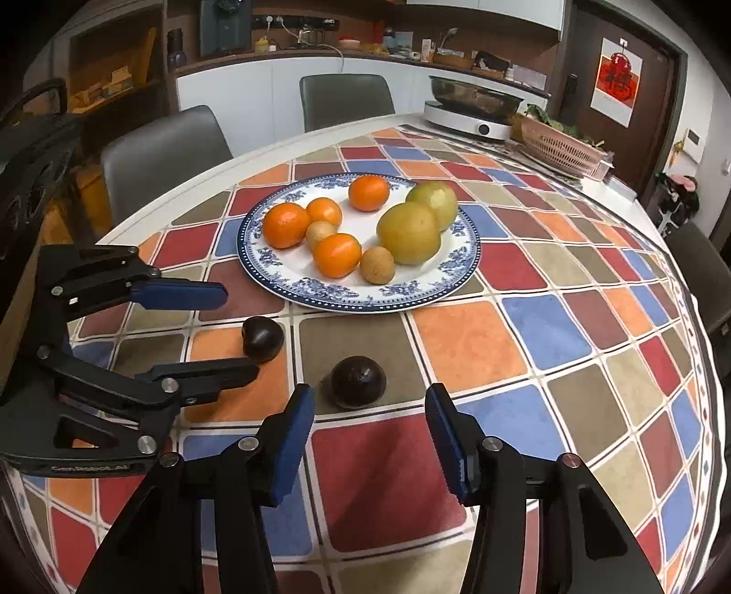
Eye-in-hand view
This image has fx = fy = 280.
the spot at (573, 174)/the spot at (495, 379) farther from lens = The spot at (573, 174)
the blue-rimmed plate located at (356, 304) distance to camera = 176 mm
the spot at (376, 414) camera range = 145 mm
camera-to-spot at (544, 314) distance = 199 mm
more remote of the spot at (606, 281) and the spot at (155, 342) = The spot at (606, 281)
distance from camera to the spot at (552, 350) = 176 mm
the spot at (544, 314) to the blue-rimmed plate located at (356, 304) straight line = 153 mm
